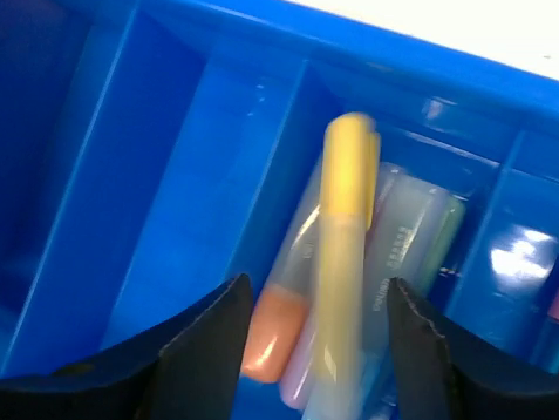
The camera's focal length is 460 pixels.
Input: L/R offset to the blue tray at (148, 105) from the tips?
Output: Roughly 8.7 centimetres left for the blue tray at (148, 105).
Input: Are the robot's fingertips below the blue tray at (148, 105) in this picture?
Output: Yes.
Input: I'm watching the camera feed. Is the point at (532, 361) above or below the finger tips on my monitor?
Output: The point at (532, 361) appears below the finger tips in the photo.
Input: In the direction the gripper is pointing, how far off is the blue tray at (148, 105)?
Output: It's 10.8 centimetres.
